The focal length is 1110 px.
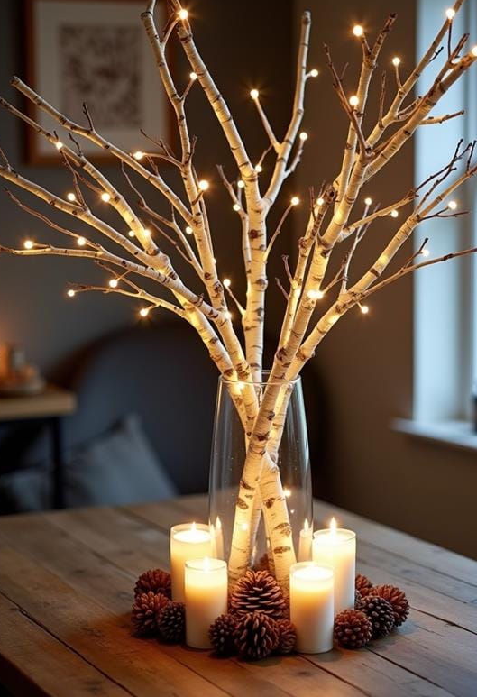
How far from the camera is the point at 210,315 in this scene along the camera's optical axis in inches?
65.8

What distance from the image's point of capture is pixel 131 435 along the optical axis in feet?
11.7

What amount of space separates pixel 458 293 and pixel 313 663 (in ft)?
6.51

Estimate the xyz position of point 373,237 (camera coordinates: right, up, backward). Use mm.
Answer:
(425, 349, -3477)

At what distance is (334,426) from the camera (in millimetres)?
3856

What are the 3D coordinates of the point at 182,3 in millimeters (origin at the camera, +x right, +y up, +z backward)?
(-187, 1153, -3690)

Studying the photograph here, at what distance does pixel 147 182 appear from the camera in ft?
12.2

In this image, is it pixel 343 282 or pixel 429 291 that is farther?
pixel 429 291

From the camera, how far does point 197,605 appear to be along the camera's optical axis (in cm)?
163

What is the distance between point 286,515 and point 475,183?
6.22ft

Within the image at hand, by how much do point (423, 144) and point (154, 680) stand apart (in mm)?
2132

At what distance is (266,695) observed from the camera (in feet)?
4.86

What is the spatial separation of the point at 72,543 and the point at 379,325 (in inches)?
62.7

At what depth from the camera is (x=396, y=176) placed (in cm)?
337

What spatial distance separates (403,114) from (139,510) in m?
1.20

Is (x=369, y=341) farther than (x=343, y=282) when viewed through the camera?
Yes

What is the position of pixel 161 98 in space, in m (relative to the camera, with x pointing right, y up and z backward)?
(-0.26, 0.84, -3.73)

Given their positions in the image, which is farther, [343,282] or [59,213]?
[59,213]

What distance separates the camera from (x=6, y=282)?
11.8 feet

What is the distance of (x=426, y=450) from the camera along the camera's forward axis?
3374mm

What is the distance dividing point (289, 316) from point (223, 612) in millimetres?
461
